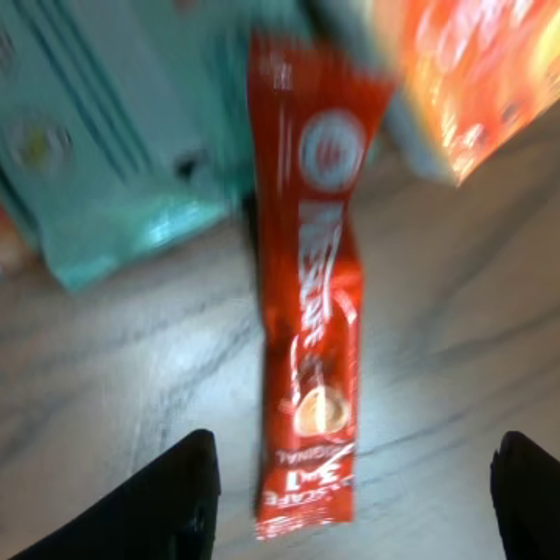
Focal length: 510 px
Q1. Please state the horizontal and vertical adjustment that aligns the gripper's axis with the packet at [319, 101]. Answer in cm.
A1. Left: 1 centimetre; up: 6 centimetres.

Q2. how far forward must the claw go to be level with the packet at [319, 101]
Answer in cm.
A2. Approx. 5 centimetres.

